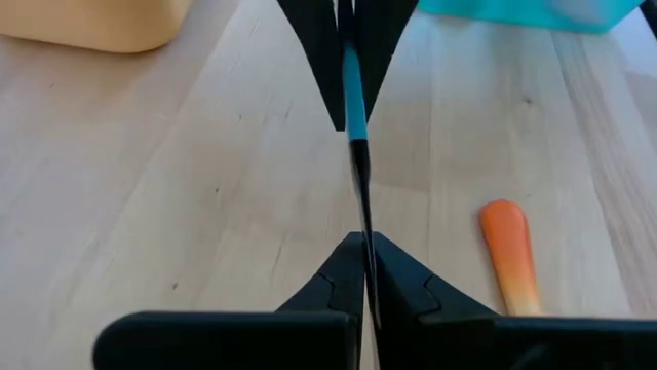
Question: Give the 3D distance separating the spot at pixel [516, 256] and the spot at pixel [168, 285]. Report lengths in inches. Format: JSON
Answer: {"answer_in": 6}

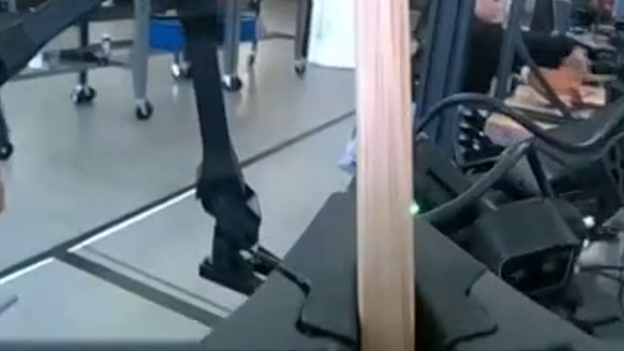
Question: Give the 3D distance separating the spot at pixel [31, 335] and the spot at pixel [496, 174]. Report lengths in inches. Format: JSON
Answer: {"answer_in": 75}

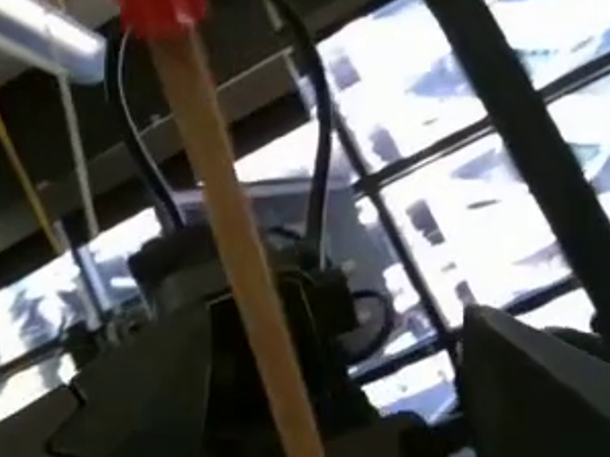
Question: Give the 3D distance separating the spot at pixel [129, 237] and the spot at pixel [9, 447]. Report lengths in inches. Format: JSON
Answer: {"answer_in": 138}

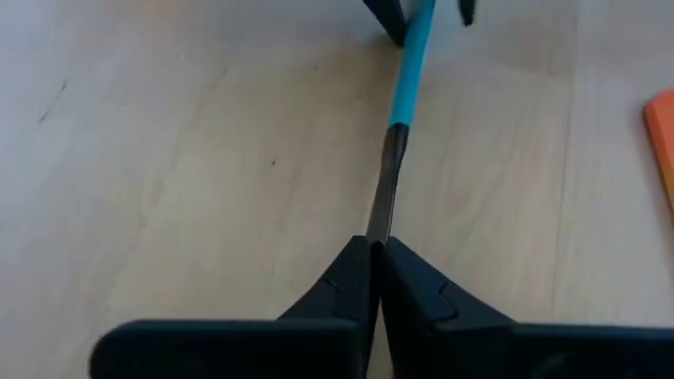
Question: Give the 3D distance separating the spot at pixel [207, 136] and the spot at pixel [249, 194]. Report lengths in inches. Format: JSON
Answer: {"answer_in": 1}

